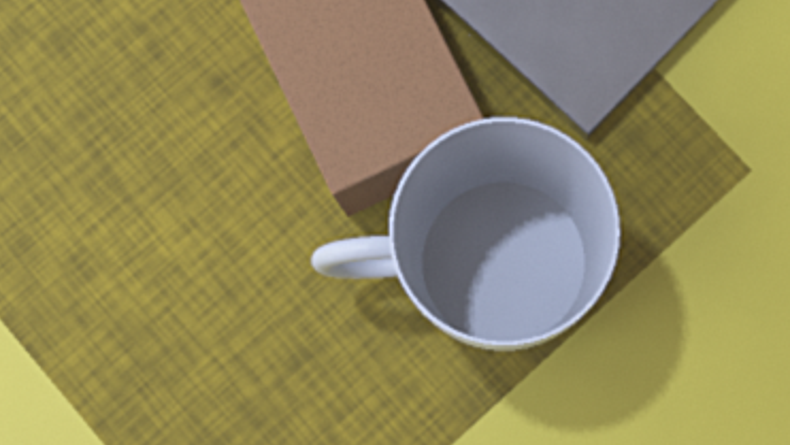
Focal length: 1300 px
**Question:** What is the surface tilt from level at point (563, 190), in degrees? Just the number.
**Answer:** 84

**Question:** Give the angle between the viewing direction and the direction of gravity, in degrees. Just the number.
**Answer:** 10

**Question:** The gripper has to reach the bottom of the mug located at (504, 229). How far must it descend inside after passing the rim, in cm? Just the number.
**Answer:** 10.3

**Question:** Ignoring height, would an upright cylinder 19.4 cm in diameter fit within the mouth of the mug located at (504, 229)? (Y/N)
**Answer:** N

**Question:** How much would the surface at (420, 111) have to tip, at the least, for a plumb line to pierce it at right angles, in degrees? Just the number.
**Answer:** 0

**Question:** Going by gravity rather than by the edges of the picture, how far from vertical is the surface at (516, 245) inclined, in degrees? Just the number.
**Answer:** 90

